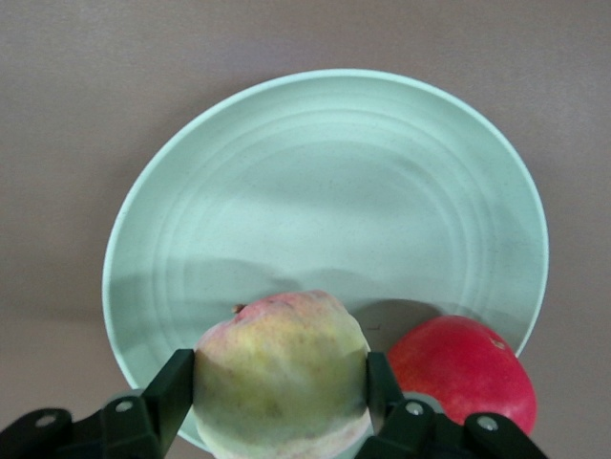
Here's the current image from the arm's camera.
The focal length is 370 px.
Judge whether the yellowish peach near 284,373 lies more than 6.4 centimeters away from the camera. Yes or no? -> yes
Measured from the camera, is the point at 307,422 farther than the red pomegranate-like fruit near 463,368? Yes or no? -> no
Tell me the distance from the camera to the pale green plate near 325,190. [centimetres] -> 19.0
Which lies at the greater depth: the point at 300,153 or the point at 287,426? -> point at 300,153
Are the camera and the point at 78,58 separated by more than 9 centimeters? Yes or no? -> yes
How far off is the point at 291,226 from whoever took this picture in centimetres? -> 19.4
